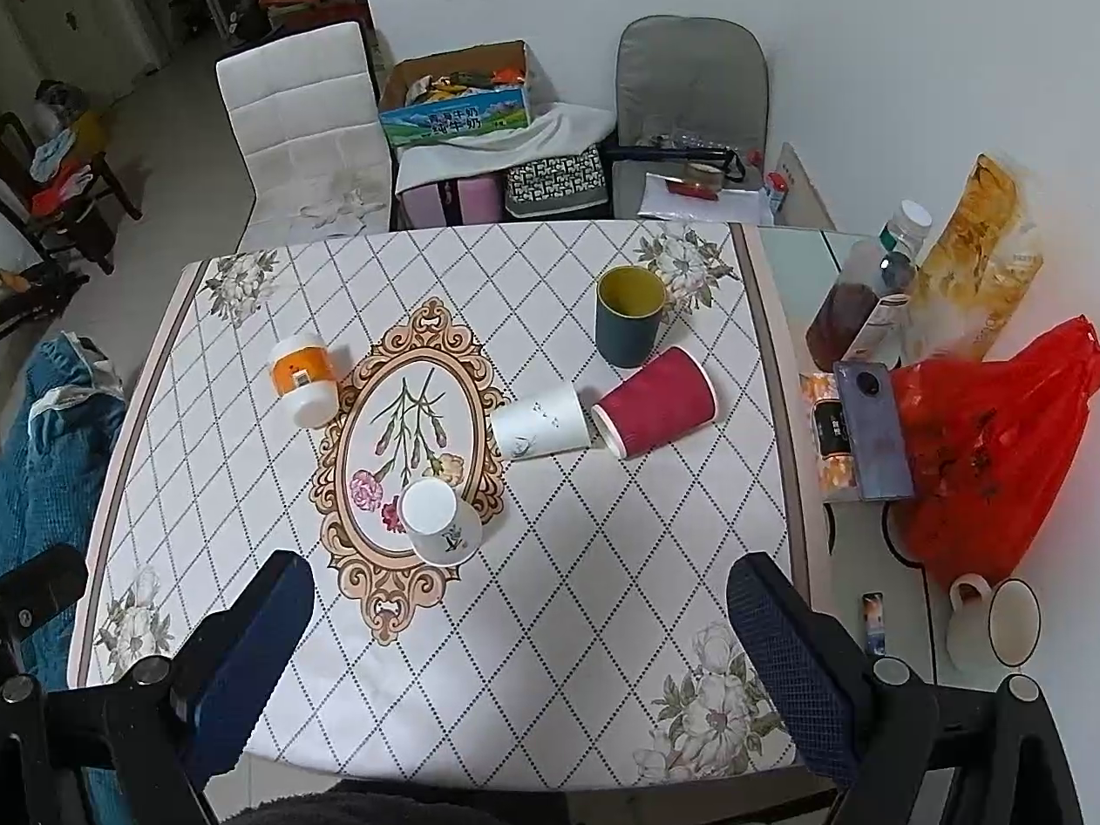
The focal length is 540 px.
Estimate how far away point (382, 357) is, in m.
0.632
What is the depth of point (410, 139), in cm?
114.2
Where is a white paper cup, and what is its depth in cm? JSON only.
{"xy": [548, 422], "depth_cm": 51.1}
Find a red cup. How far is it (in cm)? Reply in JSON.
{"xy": [664, 402], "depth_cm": 50.5}
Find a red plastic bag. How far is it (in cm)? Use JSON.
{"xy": [974, 418], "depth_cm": 39.4}
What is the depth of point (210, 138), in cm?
231.8
